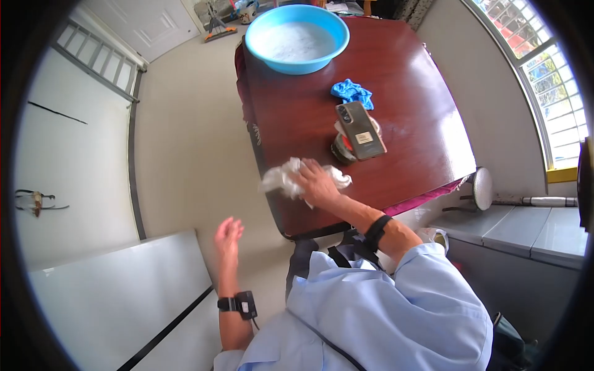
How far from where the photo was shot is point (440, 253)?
0.810 feet

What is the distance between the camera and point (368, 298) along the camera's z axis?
225 millimetres

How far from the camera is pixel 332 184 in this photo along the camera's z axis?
1.722ft

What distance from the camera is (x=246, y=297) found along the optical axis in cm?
36.0

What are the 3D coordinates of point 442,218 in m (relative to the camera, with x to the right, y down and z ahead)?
(1.071, 0.258, 1.164)

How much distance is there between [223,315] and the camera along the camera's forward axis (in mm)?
338

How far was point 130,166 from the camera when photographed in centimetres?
123.0

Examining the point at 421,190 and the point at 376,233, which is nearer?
the point at 376,233

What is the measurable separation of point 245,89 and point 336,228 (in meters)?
0.591

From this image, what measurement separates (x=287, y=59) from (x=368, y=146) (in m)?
0.415

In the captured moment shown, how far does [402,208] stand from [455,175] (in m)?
0.303

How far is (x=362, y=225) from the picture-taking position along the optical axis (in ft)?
1.380

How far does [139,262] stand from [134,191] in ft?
2.869

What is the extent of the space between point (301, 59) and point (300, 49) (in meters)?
0.058

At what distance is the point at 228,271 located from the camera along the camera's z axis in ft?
1.329

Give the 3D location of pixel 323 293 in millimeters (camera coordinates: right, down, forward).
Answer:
(36, 202, 310)

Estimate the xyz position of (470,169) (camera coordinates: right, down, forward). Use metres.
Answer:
(0.718, -0.066, 0.583)

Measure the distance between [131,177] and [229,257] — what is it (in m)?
1.673

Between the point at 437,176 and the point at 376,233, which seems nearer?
the point at 376,233

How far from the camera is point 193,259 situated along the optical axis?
1.096 metres
